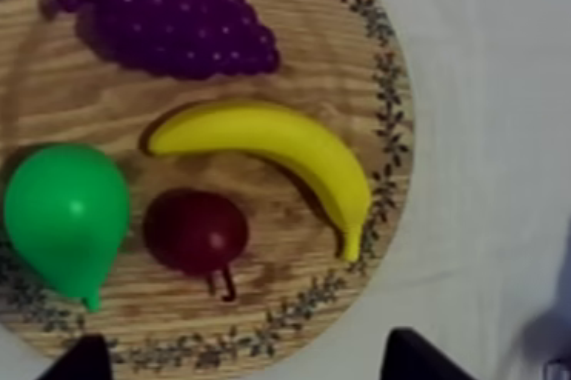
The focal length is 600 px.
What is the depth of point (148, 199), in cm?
36.1
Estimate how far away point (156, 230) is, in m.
0.353
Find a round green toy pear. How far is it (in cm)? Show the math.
Pixel: (65, 202)
Endpoints: (43, 276), (88, 147)
Span in the image = √((88 − 43)² + (276 − 147)²) = 137 px
True span ≈ 7.4 cm
Distance = focal length × true span ÷ span in the image = 600 × 7.4 ÷ 137 = 32.4 cm
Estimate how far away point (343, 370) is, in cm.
43.0
